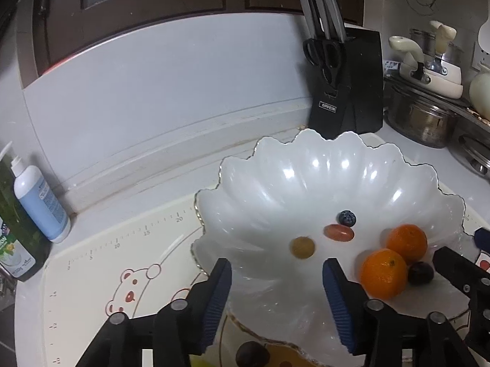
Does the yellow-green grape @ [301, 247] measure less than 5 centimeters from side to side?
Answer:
yes
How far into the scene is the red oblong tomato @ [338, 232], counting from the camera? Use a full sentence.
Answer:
From the lens, the red oblong tomato @ [338, 232] is about 23 centimeters away.
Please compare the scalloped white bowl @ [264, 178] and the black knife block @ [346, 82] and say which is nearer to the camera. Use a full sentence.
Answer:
Of the black knife block @ [346, 82] and the scalloped white bowl @ [264, 178], the one nearer the lens is the scalloped white bowl.
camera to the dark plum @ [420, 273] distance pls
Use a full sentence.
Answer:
The depth of the dark plum @ [420, 273] is 17 centimeters.
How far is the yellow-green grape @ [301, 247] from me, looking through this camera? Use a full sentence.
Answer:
The distance from the camera to the yellow-green grape @ [301, 247] is 23 centimeters.
